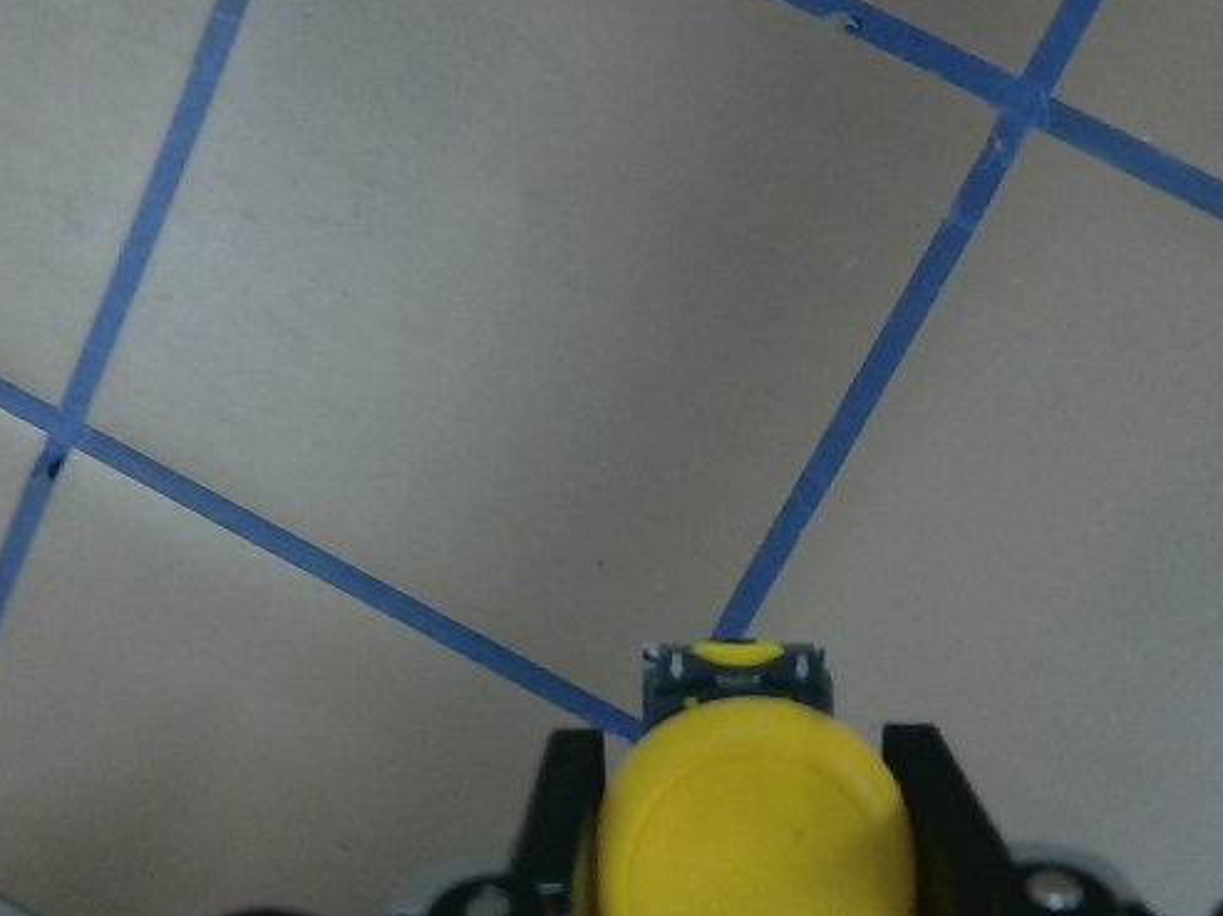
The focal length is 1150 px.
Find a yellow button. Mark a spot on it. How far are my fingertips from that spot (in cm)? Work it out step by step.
Where the fingertips would meet: at (740, 798), depth ~ 16.0 cm
Yellow button: at (757, 847), depth ~ 14.0 cm
Forward = object depth - fingertip depth = 14.0 - 16.0 = -2.0 cm
Right of the fingertips ~ 0.1 cm
Down from the fingertips ~ -0.1 cm
Total distance = sqrt(forward**2 + right**2 + down**2) = sqrt((-2.0)**2 + 0.1**2 + (-0.1)**2) = 2.0 cm
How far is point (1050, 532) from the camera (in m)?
0.368
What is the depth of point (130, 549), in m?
0.417
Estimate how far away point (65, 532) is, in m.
0.419
